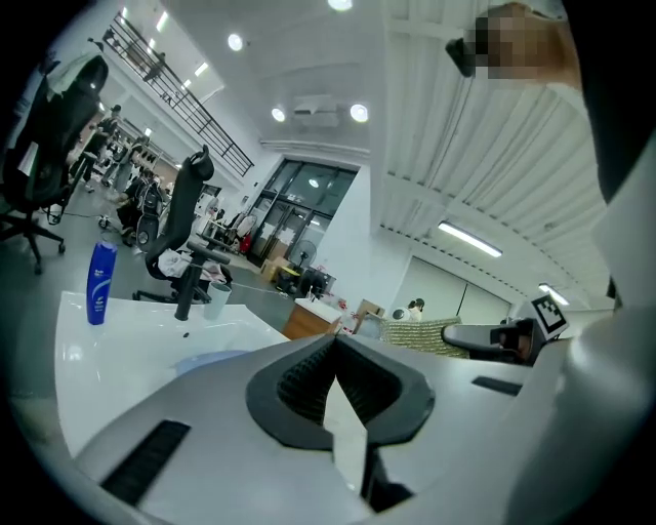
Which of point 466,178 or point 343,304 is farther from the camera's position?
point 343,304

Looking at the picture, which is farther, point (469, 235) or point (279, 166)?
point (279, 166)

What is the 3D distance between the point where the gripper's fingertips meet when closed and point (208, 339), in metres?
0.566

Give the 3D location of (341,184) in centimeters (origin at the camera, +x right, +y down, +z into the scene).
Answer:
(32.1, -255.2, 486.2)

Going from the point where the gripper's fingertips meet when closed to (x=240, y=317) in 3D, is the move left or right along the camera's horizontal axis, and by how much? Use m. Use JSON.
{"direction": "left", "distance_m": 0.403}

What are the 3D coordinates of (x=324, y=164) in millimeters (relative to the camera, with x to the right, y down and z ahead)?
(-285, -3505, 5134)

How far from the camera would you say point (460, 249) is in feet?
9.707

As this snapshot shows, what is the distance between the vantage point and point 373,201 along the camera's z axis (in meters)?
2.672

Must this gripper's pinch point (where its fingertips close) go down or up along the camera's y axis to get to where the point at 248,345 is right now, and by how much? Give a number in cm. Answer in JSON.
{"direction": "down", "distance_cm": 26.8}

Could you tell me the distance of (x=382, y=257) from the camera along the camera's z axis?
3.827 meters

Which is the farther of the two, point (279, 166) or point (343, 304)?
point (279, 166)

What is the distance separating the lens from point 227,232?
4.219 meters

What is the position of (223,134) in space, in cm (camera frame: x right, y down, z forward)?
(-355.8, -413.8, 363.3)

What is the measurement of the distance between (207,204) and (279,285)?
3.775 metres

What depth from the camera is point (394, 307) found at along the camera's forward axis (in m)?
3.610

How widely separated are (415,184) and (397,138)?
2.652 feet

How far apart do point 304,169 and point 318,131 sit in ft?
4.784

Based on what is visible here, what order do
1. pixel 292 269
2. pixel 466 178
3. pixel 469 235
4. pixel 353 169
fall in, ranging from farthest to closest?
pixel 353 169, pixel 292 269, pixel 469 235, pixel 466 178

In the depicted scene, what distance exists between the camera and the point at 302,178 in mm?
5210

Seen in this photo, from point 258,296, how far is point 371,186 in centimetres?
265.3

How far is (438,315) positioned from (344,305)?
7.980 feet

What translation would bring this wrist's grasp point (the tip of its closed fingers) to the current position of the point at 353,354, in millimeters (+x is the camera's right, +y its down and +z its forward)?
(5, 7, -20)

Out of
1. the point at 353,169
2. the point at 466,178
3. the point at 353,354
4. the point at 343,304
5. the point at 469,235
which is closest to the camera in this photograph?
the point at 353,354

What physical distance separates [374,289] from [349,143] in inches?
178.81

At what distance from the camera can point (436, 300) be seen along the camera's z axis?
11.309ft

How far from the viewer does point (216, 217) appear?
410.4cm

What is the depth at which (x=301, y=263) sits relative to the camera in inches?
163.15
